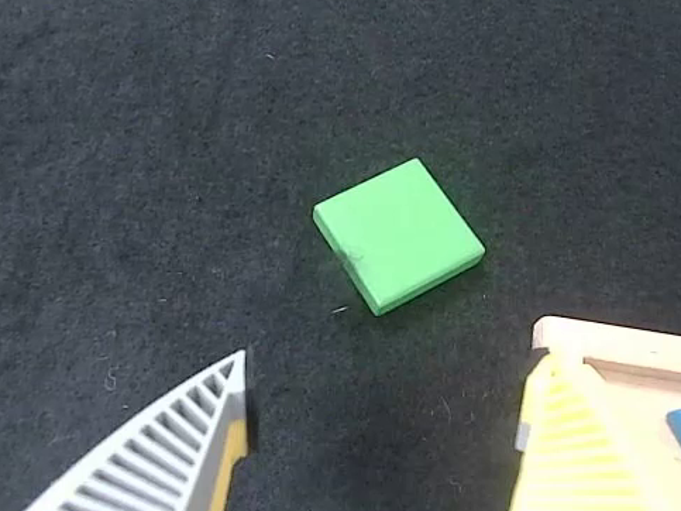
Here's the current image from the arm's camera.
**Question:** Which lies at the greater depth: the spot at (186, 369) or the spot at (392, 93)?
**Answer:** The spot at (392, 93)

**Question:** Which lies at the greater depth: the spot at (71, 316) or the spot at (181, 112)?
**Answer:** The spot at (181, 112)

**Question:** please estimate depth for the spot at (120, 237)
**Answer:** 18.0 centimetres

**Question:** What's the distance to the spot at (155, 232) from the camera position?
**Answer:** 18.2 centimetres

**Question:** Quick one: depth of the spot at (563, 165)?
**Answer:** 19.8 centimetres

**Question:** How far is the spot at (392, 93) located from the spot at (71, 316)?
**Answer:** 11.8 centimetres

